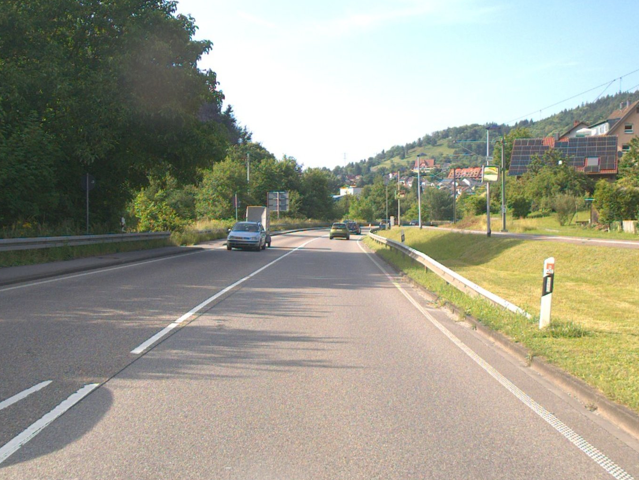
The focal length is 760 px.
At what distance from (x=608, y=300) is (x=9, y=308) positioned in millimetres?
11702

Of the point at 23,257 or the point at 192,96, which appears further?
the point at 192,96

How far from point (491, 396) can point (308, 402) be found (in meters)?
1.77

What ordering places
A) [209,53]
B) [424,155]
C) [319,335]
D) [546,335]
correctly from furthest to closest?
[424,155], [209,53], [319,335], [546,335]

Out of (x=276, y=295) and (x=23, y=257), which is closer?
(x=276, y=295)

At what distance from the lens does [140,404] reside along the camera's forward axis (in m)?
6.42

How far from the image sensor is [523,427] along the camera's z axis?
611 centimetres

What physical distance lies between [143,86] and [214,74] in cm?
440

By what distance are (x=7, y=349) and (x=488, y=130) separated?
2742 cm

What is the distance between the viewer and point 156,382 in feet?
23.5

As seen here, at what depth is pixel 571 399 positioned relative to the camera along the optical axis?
7.18m

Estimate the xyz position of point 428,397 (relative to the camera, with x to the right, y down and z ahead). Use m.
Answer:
(1.00, 1.37, 7.07)

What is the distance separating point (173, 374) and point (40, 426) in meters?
2.13

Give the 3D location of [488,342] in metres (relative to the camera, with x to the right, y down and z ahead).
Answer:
(2.30, 1.33, 10.56)

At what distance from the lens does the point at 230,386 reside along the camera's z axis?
24.0 ft

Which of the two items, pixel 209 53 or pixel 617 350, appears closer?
pixel 617 350

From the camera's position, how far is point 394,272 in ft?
83.3

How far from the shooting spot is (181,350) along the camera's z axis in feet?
30.0

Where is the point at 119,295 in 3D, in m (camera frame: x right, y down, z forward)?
(-4.05, 1.08, 15.36)

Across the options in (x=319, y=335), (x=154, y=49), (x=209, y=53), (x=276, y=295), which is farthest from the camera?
(x=209, y=53)

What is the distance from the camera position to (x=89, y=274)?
20461mm

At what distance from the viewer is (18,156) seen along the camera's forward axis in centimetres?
2330

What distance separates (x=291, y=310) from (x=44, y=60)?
18473 millimetres
